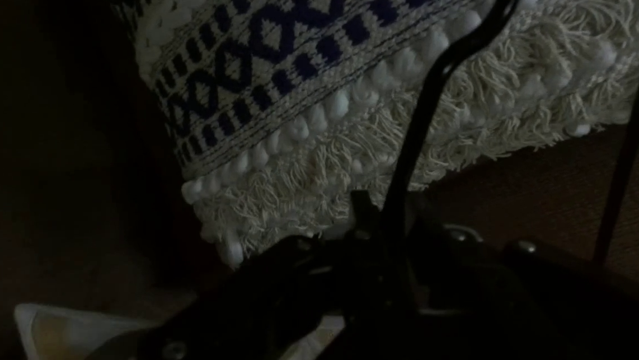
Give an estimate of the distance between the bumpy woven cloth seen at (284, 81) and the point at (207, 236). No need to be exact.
About 186 mm
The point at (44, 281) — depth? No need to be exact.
About 419 mm
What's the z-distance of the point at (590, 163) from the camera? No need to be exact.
About 356 mm
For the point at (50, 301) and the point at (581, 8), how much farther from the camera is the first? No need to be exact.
About 189 mm
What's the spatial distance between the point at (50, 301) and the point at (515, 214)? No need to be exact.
About 468 mm
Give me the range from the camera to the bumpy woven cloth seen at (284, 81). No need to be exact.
About 297 mm
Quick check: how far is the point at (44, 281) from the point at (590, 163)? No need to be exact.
About 531 mm
